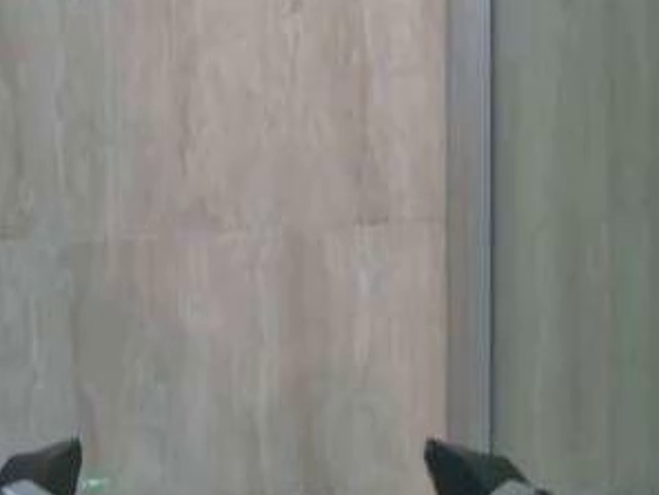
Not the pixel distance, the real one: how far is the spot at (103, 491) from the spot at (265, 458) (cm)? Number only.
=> 15.6
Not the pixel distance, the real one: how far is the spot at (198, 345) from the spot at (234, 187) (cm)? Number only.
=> 11.6
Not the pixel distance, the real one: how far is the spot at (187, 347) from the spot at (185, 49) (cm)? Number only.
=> 20.8
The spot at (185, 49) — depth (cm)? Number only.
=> 65.0
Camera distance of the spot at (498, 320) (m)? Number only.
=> 0.668
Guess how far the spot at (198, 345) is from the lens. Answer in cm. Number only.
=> 67.2
